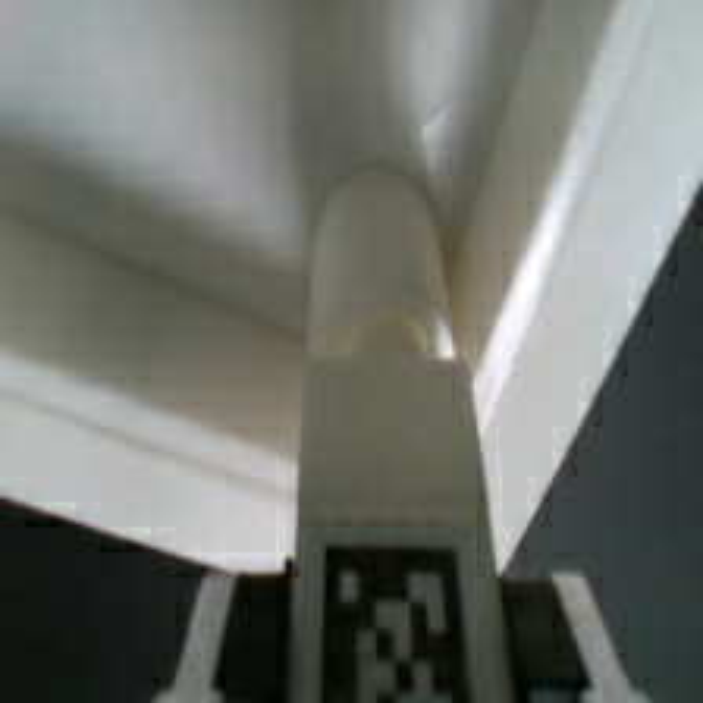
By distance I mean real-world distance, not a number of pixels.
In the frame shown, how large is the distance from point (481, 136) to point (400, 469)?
0.058m

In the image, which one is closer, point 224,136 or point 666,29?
point 666,29

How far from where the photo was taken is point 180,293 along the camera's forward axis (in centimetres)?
12.6

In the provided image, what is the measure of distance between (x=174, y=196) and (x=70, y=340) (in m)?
0.029

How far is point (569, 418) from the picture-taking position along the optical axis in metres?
0.114

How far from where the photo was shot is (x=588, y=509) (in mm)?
169

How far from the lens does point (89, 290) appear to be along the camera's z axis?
0.381 feet

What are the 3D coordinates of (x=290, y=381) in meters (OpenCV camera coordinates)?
(-0.017, 0.005, 0.126)

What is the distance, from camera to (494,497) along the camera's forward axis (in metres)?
0.125

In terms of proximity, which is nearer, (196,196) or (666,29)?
(666,29)

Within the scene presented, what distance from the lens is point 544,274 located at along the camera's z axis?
0.325 ft

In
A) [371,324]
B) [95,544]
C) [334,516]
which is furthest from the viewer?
[95,544]

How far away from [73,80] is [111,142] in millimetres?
10

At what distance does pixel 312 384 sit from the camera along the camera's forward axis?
0.080m

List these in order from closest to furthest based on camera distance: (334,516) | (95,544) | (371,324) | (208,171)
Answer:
(334,516)
(371,324)
(208,171)
(95,544)

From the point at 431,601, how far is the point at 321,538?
1.6 centimetres

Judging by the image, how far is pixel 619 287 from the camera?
100 mm

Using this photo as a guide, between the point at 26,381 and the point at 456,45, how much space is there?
0.327 ft

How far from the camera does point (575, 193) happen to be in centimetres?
9.2

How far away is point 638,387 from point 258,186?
11.5cm

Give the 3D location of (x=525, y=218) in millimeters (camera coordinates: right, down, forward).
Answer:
(33, -14, 97)

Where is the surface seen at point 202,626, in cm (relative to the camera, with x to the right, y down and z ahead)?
(-2.3, 2.3, 7.3)

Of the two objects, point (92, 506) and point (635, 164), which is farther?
point (92, 506)
